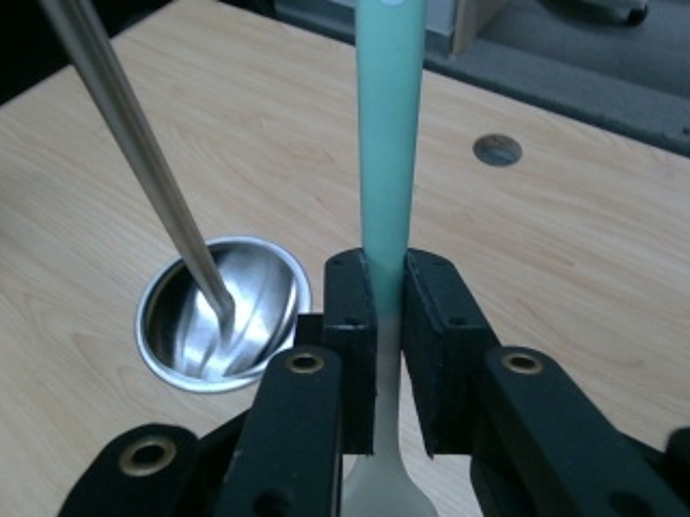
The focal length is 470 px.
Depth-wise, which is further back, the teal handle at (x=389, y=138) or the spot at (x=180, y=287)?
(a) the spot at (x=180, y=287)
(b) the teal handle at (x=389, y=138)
a
